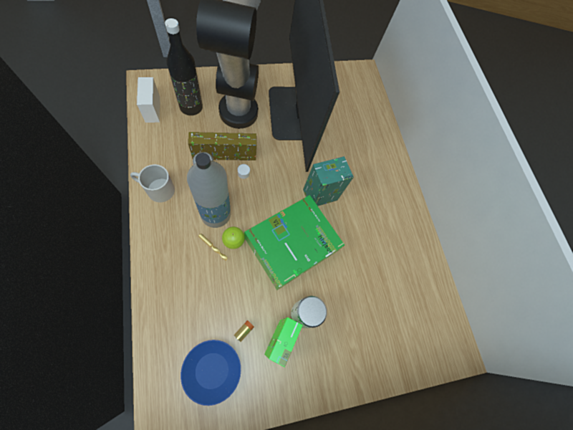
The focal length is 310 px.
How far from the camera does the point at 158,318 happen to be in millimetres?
802

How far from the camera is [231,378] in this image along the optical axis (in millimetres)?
765

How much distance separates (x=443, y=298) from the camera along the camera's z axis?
0.92m

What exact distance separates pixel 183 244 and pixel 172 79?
0.47 metres

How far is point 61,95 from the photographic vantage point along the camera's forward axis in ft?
6.75

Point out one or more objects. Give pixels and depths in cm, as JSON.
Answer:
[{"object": "box", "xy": [223, 145], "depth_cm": 90.9}, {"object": "monitor", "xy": [308, 82], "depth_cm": 84.1}, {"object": "can", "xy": [309, 312], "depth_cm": 74.8}]

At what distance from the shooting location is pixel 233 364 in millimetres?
776

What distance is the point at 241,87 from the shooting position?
880 mm

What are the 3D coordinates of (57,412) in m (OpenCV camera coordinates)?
(-0.725, 0.625, 0.990)

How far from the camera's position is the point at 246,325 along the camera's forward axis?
2.625 feet

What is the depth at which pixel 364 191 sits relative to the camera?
1.01m

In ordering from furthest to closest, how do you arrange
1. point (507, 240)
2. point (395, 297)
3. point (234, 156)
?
point (234, 156) > point (395, 297) > point (507, 240)

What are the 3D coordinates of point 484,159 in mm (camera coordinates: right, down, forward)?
(490, -137, 773)

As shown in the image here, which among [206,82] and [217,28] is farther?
[206,82]

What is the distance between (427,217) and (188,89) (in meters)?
0.84

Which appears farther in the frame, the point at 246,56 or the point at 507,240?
the point at 507,240

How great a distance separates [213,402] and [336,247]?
485 mm

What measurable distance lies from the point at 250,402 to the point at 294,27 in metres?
1.09
